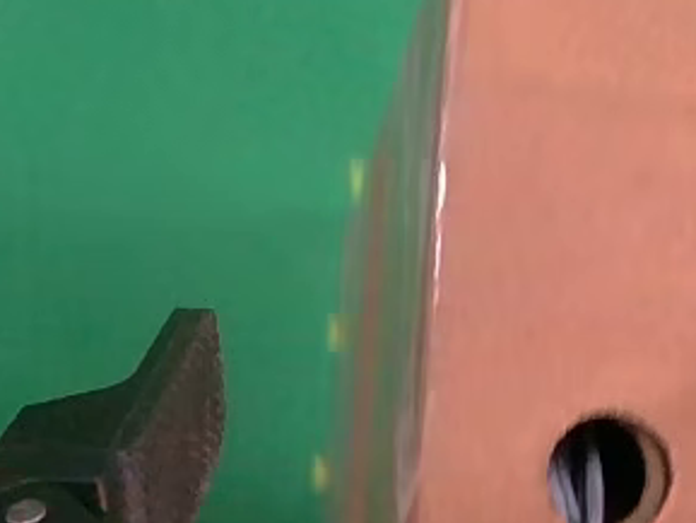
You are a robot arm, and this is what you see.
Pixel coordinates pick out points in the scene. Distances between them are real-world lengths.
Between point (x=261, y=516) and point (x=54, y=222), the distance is 5.2 inches.
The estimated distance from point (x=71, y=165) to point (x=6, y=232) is 1.3 inches.
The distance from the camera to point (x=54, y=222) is 16.0 inches.
